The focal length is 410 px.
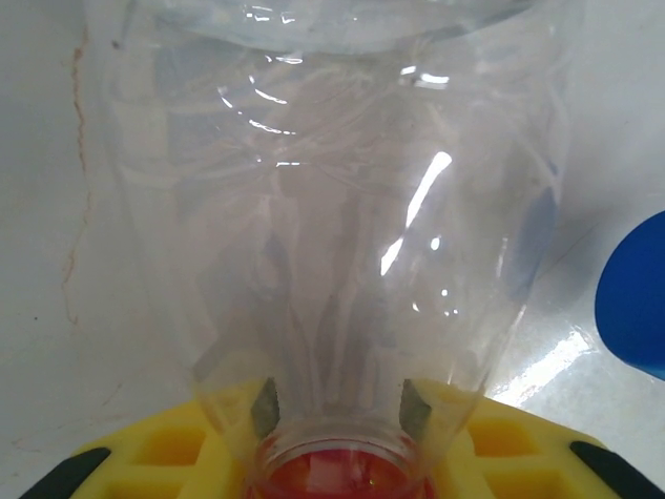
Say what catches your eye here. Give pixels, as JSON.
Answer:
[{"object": "clear bottle", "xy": [364, 229]}]

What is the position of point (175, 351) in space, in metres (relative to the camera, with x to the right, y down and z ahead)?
(-0.038, 0.025, 0.100)

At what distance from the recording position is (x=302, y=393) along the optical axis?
9.9cm

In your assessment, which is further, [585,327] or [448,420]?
[585,327]

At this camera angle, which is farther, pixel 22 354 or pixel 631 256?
pixel 22 354

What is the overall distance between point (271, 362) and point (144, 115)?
0.214ft

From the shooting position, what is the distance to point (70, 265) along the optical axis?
98 millimetres

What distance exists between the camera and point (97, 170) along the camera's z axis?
0.315ft

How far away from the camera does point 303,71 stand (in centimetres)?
9.4

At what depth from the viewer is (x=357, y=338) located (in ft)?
0.322

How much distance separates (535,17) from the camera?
0.092 m

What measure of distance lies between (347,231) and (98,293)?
0.062 meters

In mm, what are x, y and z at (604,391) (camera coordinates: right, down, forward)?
(67, 35, 101)

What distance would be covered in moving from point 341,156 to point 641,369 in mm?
70

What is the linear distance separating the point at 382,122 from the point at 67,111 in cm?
7.3

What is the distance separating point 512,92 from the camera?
0.094 metres

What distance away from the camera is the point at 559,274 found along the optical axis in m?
0.098
